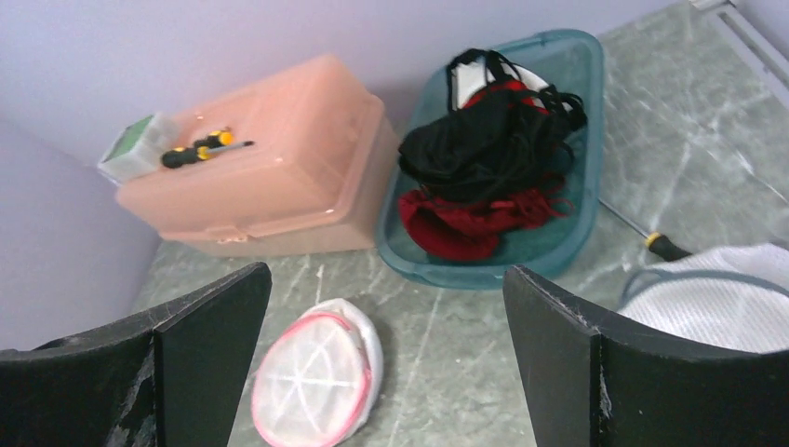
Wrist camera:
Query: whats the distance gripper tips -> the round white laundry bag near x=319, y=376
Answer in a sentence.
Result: Distance from the claw tips to the round white laundry bag near x=319, y=376 is estimated at 35.8 centimetres.
